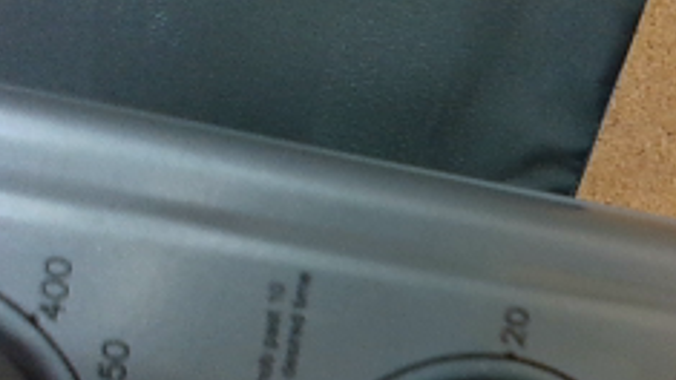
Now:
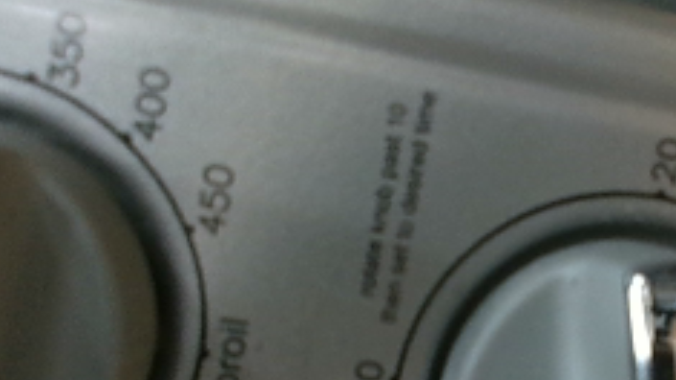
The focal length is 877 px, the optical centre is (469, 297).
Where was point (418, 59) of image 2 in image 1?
[295, 245]
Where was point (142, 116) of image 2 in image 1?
[47, 300]
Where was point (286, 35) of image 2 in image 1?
[176, 229]
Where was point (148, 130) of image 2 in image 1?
[52, 312]
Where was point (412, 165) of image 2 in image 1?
[291, 336]
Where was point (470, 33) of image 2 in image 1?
[341, 223]
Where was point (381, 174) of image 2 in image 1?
[263, 344]
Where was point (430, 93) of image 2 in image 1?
[305, 274]
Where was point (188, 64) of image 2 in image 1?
[88, 256]
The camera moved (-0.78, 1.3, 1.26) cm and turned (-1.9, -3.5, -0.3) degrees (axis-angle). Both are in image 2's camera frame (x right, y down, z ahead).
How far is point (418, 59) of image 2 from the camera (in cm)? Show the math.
In image 1: (295, 245)
Lens distortion: small
Corrected for the turn = (295, 245) rotated by (1.9, 3.5, 0.3) degrees = (350, 216)
Disparity in y = 216 − 59 = 157 px
Pixels from centre = 216 − 297 = -81 px
Depth = (focal length × move down − pixels from centre × move ahead) ÷ disparity = (877 × 1.3 − (-81) × 1.26) ÷ 157 = (1140.1 − (-102.06)) ÷ 157 = 1242.16 ÷ 157 = 7.9 cm
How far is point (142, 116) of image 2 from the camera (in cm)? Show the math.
In image 1: (47, 300)
Lens distortion: small
Corrected for the turn = (47, 300) rotated by (1.9, 3.5, 0.3) degrees = (111, 269)
Disparity in y = 269 − 116 = 153 px
Pixels from centre = 269 − 297 = -28 px
Depth = (focal length × move down − pixels from centre × move ahead) ÷ disparity = (877 × 1.3 − (-28) × 1.26) ÷ 153 = (1140.1 − (-35.28)) ÷ 153 = 1175.38 ÷ 153 = 7.7 cm
